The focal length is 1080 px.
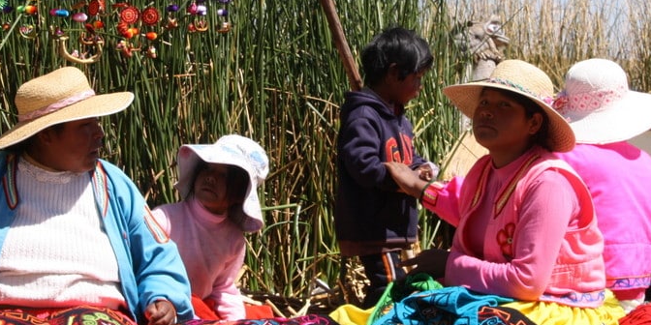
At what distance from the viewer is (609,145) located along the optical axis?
3.85 m

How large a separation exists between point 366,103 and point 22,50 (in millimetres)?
1233

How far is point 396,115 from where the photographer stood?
4019mm

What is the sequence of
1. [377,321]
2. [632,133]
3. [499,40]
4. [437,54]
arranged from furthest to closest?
[499,40], [437,54], [632,133], [377,321]

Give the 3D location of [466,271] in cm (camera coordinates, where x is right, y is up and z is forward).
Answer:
(42, -33, 326)

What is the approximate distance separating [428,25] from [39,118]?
2.28 m

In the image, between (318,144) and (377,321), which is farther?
(318,144)

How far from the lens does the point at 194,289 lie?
3.61 m

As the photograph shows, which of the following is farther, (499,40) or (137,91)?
(499,40)

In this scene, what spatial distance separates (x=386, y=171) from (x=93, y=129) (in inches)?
45.0

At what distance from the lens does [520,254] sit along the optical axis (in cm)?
316

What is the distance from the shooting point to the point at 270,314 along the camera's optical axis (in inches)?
152

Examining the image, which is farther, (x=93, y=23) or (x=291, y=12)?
(x=291, y=12)

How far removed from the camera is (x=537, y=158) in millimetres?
3267

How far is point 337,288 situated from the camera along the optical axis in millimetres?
4429

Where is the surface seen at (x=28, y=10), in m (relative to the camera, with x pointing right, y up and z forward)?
(-0.96, 0.49, 3.50)

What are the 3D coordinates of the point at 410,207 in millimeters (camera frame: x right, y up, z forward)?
(317, -169, 4047)

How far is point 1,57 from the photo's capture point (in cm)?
380

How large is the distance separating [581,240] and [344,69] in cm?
151

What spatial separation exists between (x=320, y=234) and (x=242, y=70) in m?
0.76

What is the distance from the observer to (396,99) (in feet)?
13.1

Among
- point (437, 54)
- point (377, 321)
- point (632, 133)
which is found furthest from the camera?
point (437, 54)

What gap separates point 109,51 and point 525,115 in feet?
5.10
